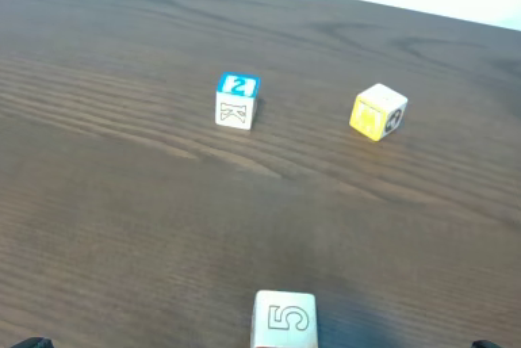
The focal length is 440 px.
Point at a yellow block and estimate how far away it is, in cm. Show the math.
Location: (368, 117)
Opposite edges: (353, 110), (382, 128)
Apparent span = √((382 - 353)² + (128 - 110)²) = 34 px
Physical span ≈ 2.7 cm
Distance from the camera = focal length · physical span / apparent span = 440 · 2.7 / 34 = 34.9 cm
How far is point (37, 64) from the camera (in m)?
0.387
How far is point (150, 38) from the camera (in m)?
0.435
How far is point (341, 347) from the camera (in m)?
0.234
